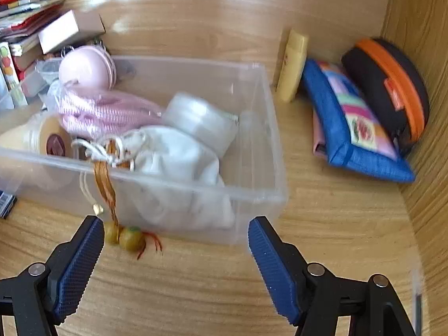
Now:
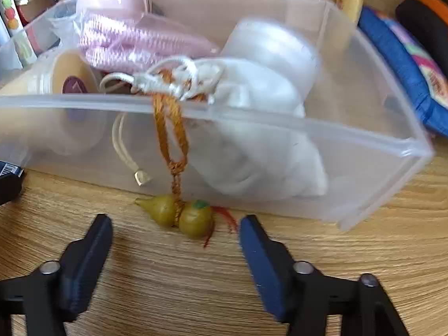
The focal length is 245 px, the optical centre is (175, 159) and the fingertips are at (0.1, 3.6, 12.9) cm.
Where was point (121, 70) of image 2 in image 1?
[84, 137]
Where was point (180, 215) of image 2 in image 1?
[120, 236]
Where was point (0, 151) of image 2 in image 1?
out of view
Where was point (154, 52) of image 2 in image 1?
[108, 124]
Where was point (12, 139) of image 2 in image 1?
[8, 174]
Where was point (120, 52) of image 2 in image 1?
[84, 123]
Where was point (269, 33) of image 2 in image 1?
[193, 108]
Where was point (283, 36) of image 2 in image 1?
[203, 111]
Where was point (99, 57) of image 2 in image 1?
[71, 124]
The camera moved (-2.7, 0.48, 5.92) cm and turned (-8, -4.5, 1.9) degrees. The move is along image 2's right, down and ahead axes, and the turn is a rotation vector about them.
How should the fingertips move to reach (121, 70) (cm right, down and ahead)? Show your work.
In image 1: (84, 137)
Lens distortion: too large to triangulate
Depth ≈ 11.2 cm
Right of the camera ≈ -2.6 cm
Down from the camera ≈ -4.3 cm
Offset = (right, down, depth) - fingertips = (-2.6, -4.3, 11.2) - (0.1, 3.6, 12.9) = (-2.7, -7.9, -1.7) cm
Would the fingertips close on that exact spot? no
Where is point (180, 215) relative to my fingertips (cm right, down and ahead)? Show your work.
In image 1: (120, 236)
Lens distortion: too large to triangulate
Depth ≈ 11.6 cm
Right of the camera = (x - centre x) * depth / focal length = (180 - 175) * 11.6 / 245 = 0.2 cm
Down from the camera = (y - centre y) * depth / focal length = (215 - 159) * 11.6 / 245 = 2.7 cm
Offset = (right, down, depth) - fingertips = (0.2, 2.7, 11.6) - (0.1, 3.6, 12.9) = (0.1, -0.9, -1.3) cm
Would the fingertips close on that exact spot? maybe
